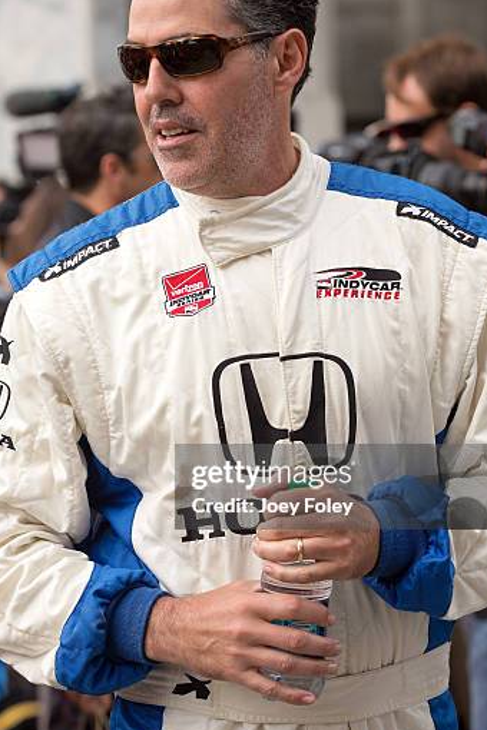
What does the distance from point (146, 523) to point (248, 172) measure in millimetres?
619

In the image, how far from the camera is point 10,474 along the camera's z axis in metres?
2.62

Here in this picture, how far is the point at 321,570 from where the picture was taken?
2.41m

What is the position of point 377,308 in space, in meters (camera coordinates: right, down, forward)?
(0.22, -0.09, 2.65)

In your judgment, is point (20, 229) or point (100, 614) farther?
point (20, 229)

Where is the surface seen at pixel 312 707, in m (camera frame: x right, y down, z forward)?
(0.11, 0.56, 2.60)

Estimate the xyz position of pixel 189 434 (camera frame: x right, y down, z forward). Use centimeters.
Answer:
(-9, 11, 260)

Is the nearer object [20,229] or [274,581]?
[274,581]

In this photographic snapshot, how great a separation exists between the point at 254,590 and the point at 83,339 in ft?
1.67

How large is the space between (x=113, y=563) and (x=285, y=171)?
2.45 feet

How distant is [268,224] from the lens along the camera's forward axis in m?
2.68

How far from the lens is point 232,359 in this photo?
2.60 m

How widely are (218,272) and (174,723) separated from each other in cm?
76

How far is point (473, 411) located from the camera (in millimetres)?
2703

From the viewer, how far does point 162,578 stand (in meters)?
2.62

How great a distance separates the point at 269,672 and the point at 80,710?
2.27 metres

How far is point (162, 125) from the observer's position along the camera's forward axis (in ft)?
8.66

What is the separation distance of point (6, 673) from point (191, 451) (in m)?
1.41

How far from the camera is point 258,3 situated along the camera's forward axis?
8.73 feet

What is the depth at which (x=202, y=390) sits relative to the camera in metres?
2.60
